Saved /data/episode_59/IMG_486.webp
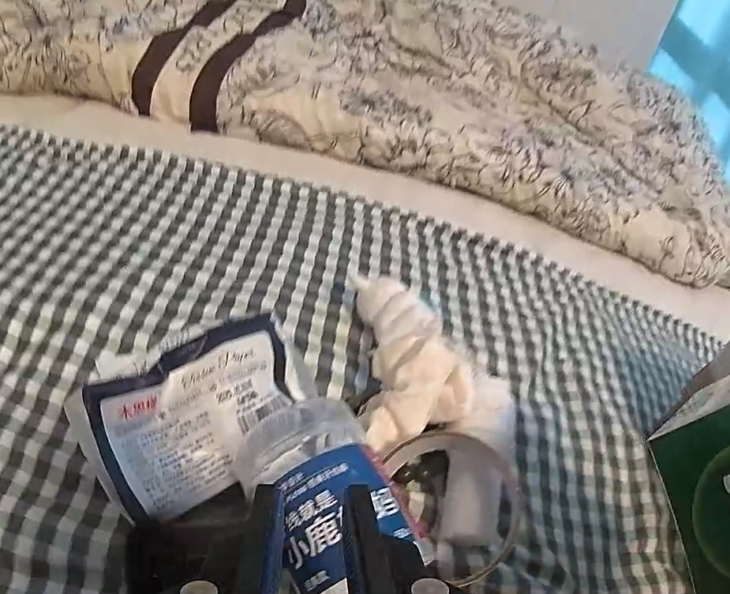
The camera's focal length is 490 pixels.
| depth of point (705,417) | 11.7 inches |
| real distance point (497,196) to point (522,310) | 8.5 inches |
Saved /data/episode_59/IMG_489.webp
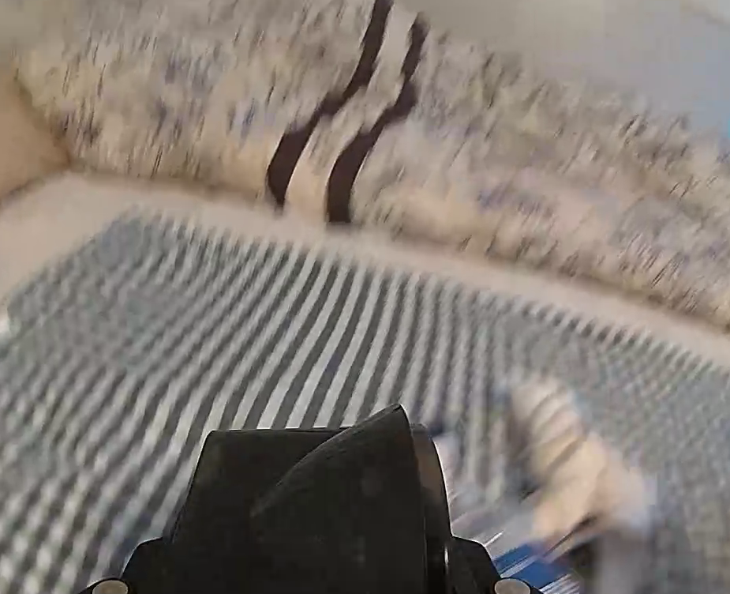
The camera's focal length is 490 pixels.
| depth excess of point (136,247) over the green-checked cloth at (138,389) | 6.4 inches |
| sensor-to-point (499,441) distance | 13.6 inches |
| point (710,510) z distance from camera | 12.1 inches |
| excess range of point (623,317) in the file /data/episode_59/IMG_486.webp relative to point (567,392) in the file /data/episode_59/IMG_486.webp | 4.9 inches |
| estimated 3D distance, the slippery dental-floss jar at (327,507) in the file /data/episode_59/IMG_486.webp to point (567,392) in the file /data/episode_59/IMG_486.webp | 11.0 inches |
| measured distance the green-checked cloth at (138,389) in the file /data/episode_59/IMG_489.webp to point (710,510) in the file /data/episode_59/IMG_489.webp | 19.0 inches |
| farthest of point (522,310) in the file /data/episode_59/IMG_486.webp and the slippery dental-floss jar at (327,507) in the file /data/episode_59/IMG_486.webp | point (522,310) in the file /data/episode_59/IMG_486.webp |
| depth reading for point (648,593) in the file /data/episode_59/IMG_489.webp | 9.6 inches |
